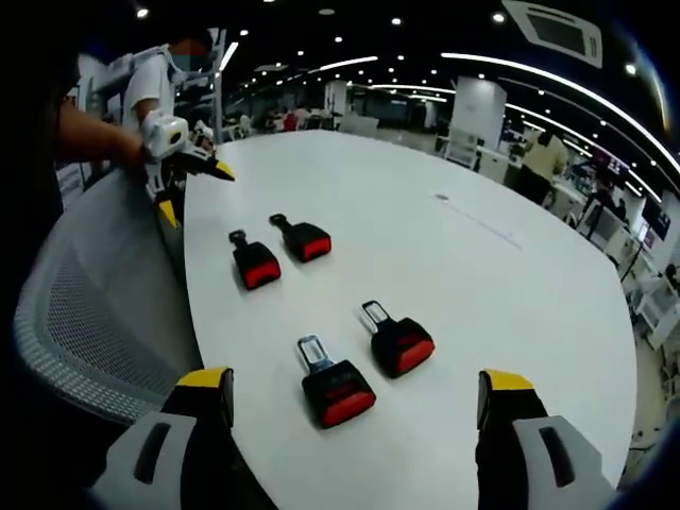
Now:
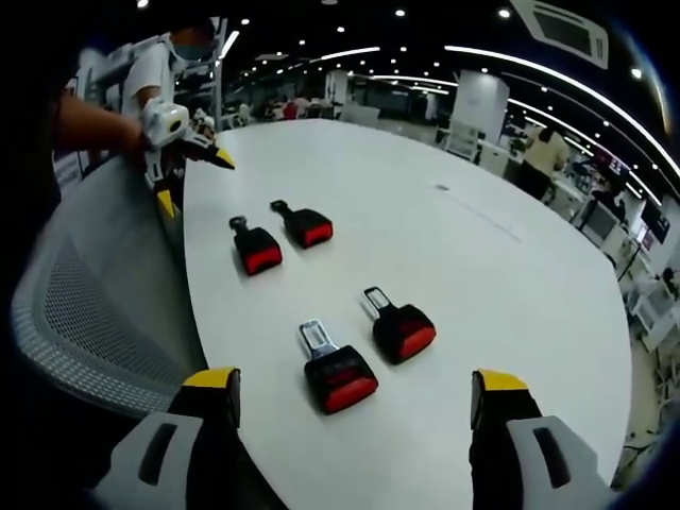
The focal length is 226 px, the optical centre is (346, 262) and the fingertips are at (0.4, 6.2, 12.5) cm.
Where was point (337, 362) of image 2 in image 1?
[334, 377]
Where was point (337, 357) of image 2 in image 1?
[335, 372]
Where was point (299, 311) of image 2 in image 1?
[297, 326]
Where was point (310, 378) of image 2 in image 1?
[308, 393]
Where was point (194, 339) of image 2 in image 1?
[195, 352]
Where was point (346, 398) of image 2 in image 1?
[344, 412]
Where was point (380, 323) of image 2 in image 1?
[379, 337]
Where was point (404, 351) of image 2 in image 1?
[402, 364]
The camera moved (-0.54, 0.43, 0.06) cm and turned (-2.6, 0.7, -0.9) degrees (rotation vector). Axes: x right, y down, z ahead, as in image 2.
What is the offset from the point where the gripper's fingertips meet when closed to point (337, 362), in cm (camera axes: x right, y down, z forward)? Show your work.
Match in image 1: (334, 377)
Lens distortion: small
Corrected for the turn = (334, 377) rotated by (2.6, -0.7, 0.9) degrees = (330, 364)
Shift in x = 330 - 337 = -7 px, too small to triangulate
Depth by eye ≈ 17.4 cm
Right of the camera ≈ -0.8 cm
Down from the camera ≈ 8.3 cm
From the fingertips = (right, down, depth) - fingertips = (-0.8, 8.3, 17.4) - (0.4, 6.2, 12.5) = (-1.2, 2.1, 4.9) cm
Would closing now pinch that exact spot? no
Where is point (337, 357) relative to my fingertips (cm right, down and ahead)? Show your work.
Match in image 1: (335, 372)
Lens distortion: small
Corrected for the turn = (335, 372) rotated by (2.6, -0.7, 0.9) degrees = (331, 359)
Shift in x = 331 - 337 = -6 px, too small to triangulate
Depth by eye ≈ 17.8 cm
Right of the camera ≈ -0.8 cm
Down from the camera ≈ 8.0 cm
From the fingertips = (right, down, depth) - fingertips = (-0.8, 8.0, 17.8) - (0.4, 6.2, 12.5) = (-1.2, 1.8, 5.3) cm
Would closing now pinch that exact spot? no
